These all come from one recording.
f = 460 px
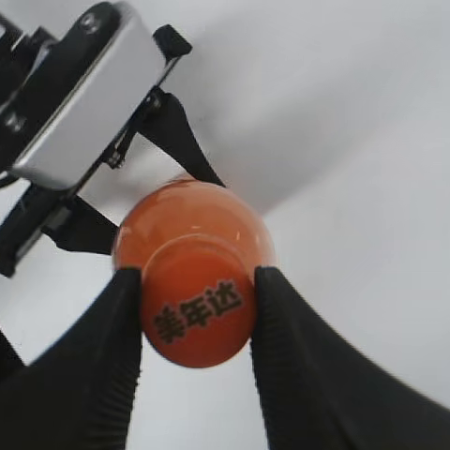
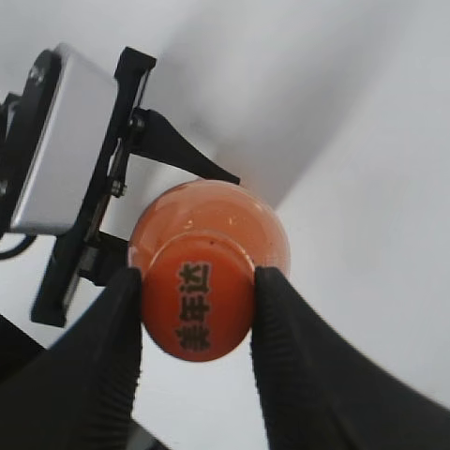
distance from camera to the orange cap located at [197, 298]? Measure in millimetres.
109

